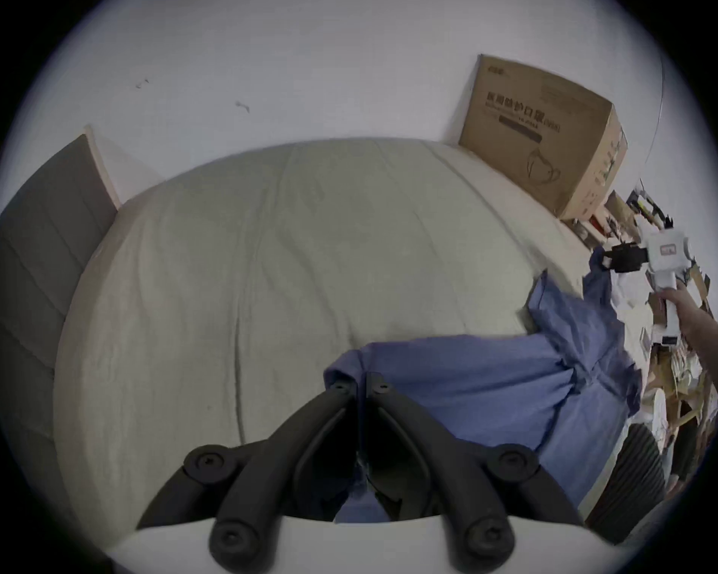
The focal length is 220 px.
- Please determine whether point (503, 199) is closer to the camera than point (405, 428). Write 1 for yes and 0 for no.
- 0
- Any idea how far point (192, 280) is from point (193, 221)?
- approximately 17.6 centimetres
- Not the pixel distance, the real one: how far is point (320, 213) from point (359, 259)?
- approximately 12.9 centimetres
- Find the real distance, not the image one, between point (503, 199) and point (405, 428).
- approximately 65.6 centimetres
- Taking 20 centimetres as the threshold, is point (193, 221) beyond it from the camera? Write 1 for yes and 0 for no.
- 1
